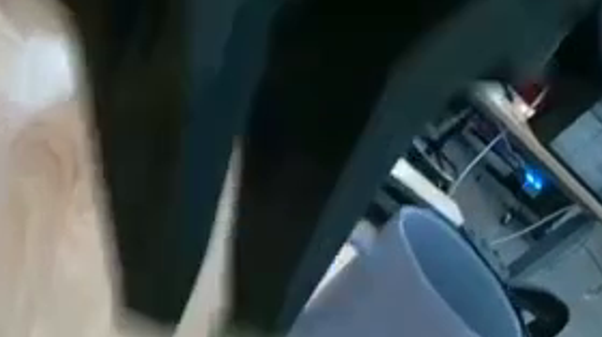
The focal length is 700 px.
Q1. What depth would a depth sensor at the camera report for the spot at pixel x=41, y=35? Give it in cm. Answer in a sentence.
A1. The spot at pixel x=41, y=35 sits about 41.1cm away.

Q2. Can you tell how far the spot at pixel x=29, y=252 is from the camera? Give it in cm. Tell me briefly.
A2. About 28.6cm from the camera.

Q3. Quick one: depth of the spot at pixel x=235, y=125? Give it in cm. Tell me briefly.
A3. Roughly 10.9cm from the viewpoint.

Q4. depth from camera for the spot at pixel x=112, y=97
Give it in cm. Tell me briefly.
A4. Somewhere near 11.0cm.

Q5. Checking: how far is the spot at pixel x=194, y=325 from my camera right now? Give it in cm. Tell me briefly.
A5. Roughly 32.6cm.

